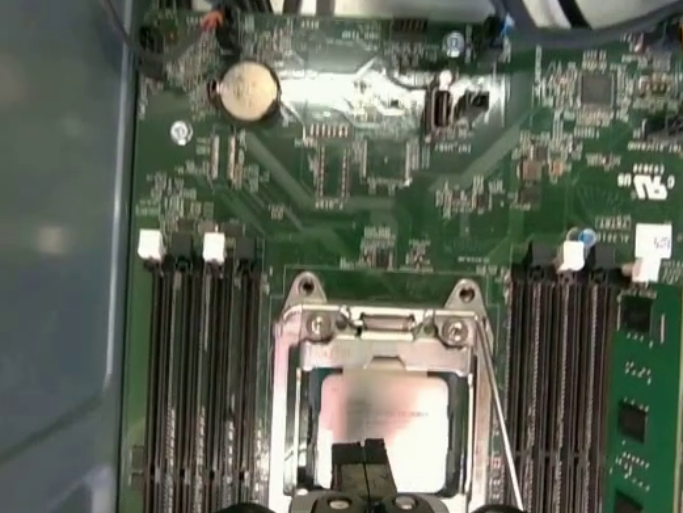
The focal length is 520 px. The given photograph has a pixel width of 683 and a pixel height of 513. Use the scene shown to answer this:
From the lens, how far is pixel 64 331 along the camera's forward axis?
0.14 meters

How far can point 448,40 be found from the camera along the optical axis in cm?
18.2

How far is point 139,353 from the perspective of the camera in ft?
0.58

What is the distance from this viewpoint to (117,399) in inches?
6.99

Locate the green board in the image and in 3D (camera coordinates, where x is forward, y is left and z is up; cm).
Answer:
[348, 183], at (18.3, -0.2, 2.6)

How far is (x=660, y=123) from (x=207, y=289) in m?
0.17

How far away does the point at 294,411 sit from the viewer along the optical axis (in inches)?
7.02

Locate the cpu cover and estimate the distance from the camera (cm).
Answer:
[375, 326], 17.7 cm

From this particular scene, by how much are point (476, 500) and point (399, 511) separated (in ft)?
0.28

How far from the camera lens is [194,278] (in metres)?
0.18

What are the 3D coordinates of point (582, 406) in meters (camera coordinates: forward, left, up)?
(0.180, -0.083, -0.051)

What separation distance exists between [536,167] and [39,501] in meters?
0.18

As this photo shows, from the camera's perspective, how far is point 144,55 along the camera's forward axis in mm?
162

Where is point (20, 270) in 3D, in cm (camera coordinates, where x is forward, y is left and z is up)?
(12.1, 7.6, -0.3)

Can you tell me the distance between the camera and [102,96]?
16.0cm

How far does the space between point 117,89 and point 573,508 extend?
0.690 ft
